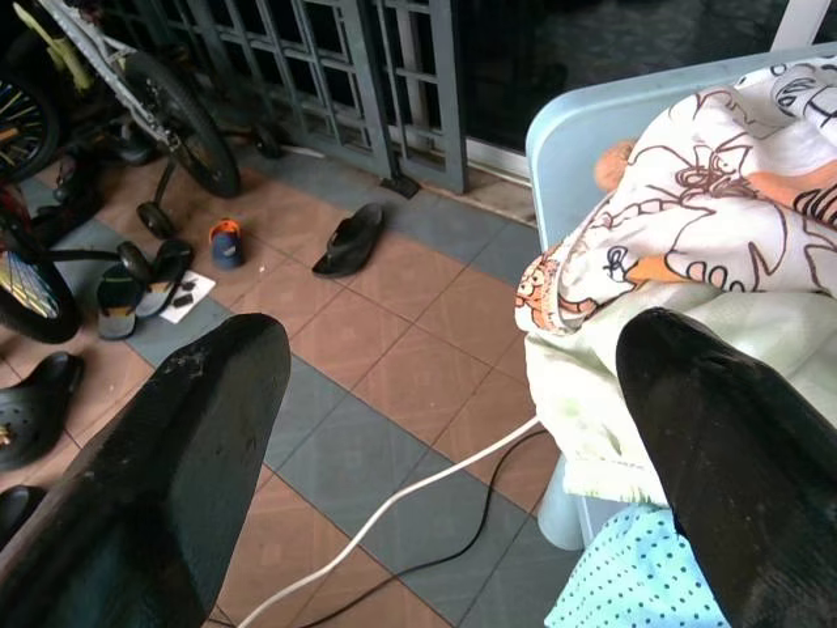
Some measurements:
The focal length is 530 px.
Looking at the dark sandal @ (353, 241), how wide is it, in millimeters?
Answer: 94
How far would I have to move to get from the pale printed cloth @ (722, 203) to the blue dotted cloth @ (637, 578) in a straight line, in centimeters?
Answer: 15.8
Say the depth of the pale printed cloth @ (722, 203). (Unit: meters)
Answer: 0.196
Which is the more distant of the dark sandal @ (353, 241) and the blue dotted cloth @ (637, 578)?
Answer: dark sandal
